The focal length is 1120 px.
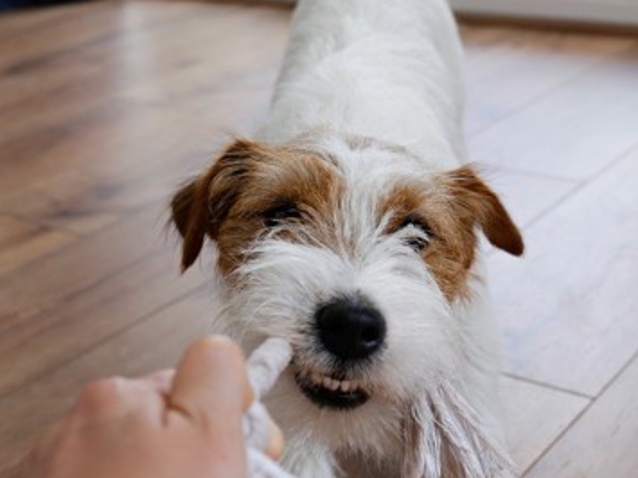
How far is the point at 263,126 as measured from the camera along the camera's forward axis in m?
1.44

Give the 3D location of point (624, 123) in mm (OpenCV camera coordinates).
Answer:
(644, -244, 2327)

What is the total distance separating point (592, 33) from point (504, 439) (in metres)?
2.01

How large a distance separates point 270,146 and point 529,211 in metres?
0.89

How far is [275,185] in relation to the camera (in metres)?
1.07

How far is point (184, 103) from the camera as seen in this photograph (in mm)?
2709

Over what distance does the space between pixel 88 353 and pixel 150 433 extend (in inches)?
45.4

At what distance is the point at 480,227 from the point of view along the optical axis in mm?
1167

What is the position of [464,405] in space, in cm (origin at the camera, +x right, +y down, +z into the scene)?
(14, 16, 108)

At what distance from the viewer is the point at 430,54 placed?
5.55ft

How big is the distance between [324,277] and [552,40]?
2.19m

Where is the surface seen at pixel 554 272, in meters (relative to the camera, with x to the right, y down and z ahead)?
(0.37, 0.05, 1.73)

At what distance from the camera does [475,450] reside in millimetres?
1088

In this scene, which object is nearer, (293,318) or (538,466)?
(293,318)

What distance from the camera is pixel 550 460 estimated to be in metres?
1.29

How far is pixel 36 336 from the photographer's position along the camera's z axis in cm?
166

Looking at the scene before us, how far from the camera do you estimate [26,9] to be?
12.7 feet

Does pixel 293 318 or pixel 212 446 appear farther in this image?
pixel 293 318

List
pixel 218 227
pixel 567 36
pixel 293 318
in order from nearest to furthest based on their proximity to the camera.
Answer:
pixel 293 318 < pixel 218 227 < pixel 567 36

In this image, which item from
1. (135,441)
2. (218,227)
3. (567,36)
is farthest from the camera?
(567,36)

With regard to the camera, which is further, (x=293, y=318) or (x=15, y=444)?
(x=15, y=444)

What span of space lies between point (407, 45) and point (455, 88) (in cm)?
26

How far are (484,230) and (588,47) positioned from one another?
1861mm
